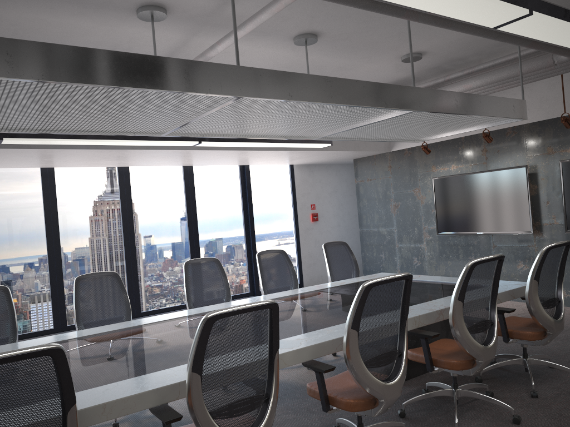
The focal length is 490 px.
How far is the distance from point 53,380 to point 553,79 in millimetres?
6922

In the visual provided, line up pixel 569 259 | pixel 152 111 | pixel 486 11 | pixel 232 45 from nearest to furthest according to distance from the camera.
pixel 486 11, pixel 152 111, pixel 232 45, pixel 569 259

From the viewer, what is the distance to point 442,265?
8243 mm

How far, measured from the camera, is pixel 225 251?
30.1 feet

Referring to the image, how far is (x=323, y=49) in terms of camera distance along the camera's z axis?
5509 mm

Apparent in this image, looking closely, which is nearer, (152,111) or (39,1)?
(152,111)

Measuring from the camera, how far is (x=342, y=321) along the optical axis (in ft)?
11.7

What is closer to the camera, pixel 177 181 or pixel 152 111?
pixel 152 111

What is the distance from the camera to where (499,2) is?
7.63 ft

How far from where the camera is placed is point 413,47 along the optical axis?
570cm

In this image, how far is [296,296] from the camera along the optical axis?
482 centimetres

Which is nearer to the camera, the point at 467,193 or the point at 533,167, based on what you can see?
the point at 533,167

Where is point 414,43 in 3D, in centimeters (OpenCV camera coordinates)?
(146, -192, 556)

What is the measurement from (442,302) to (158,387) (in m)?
2.38

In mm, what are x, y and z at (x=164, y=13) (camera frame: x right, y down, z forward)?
(-1005, -1673, 4116)

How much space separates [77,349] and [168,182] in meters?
5.48

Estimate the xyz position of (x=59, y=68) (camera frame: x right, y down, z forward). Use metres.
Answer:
(-1.12, -0.72, 2.45)

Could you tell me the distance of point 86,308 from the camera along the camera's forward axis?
4.31 metres

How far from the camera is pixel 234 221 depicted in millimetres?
9308

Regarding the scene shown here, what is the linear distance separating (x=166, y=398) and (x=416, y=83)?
6.29 m

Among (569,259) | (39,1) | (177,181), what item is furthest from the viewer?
(177,181)

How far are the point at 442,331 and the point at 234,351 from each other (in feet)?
9.53

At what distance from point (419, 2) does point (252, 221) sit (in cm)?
741
